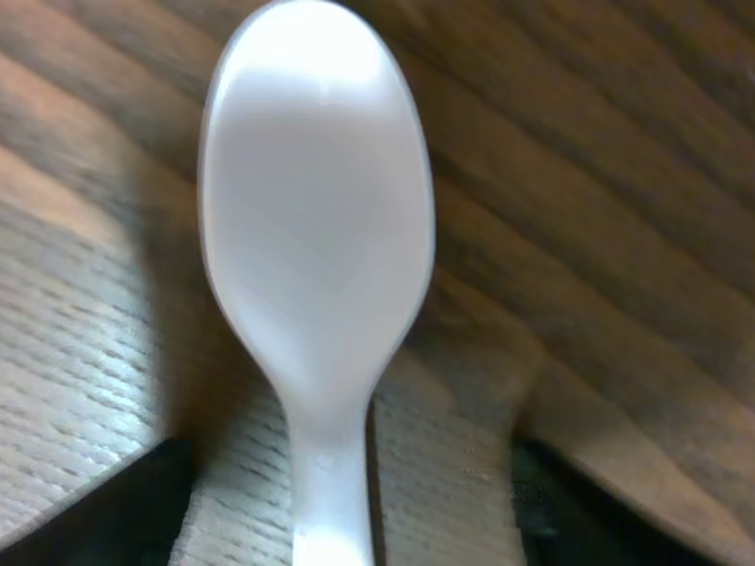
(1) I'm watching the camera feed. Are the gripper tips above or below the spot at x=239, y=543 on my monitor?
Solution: above
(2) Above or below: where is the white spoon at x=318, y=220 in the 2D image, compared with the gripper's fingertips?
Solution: above
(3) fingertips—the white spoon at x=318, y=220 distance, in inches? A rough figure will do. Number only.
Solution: 2
